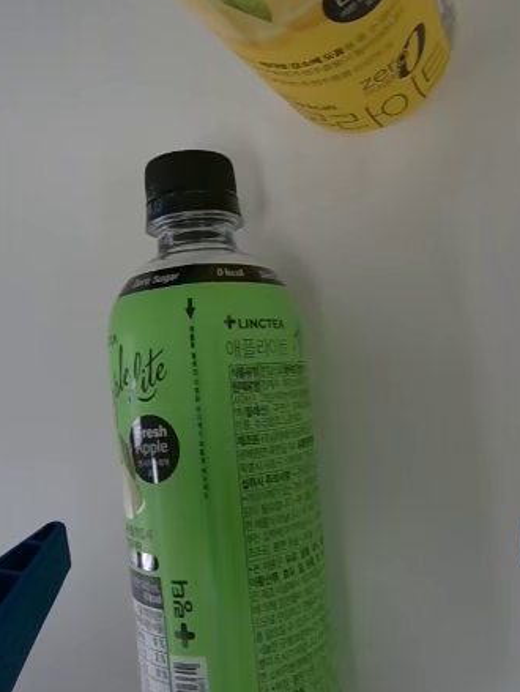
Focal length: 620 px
The spot at 189,24 — depth (mm)?

Close to 247 mm.

The spot at 8,407 — depth (mm)?

Close to 288 mm.

The spot at 462,164 — depth (mm)?

Close to 203 mm.

The spot at 188,380 — depth (mm)?

Close to 176 mm.

The spot at 404,380 — depth (mm)?

Close to 212 mm.

The spot at 40,33 — depth (mm)?

Close to 279 mm.

Report the depth value at the spot at 188,670. Measure in mm.

Roughly 174 mm from the viewpoint.

In the actual world, the spot at 462,164 is how far from the spot at 8,407 (mm)?

~220 mm

